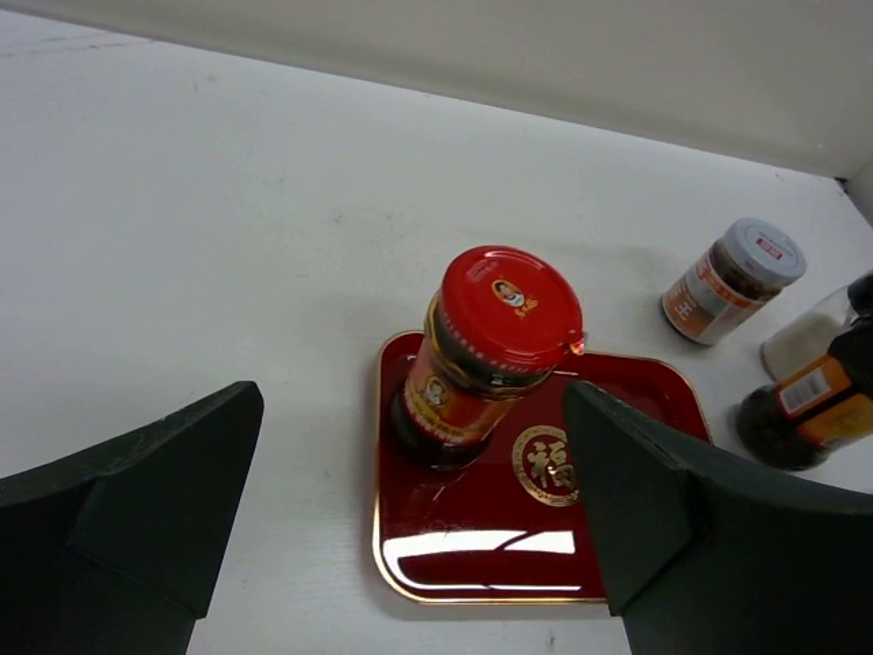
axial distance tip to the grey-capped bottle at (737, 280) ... 20.2 cm.
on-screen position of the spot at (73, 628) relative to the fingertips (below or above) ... Below.
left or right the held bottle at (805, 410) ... Right.
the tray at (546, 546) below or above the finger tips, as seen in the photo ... Below.
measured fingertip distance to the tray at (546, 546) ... 21.2 cm.
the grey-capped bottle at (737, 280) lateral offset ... 23.9 cm right.
